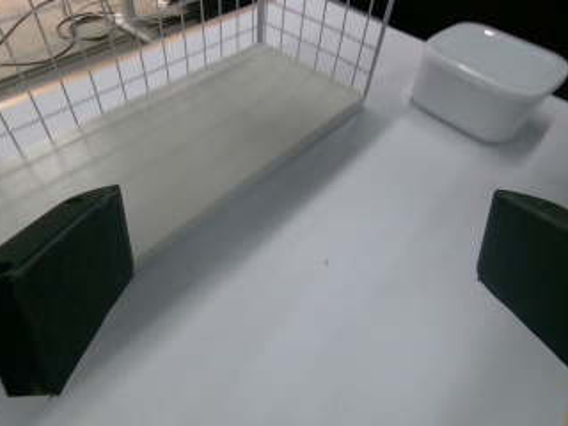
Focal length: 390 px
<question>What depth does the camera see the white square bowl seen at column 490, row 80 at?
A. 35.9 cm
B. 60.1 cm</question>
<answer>A</answer>
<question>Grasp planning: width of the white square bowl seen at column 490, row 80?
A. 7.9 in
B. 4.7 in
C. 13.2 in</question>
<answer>B</answer>
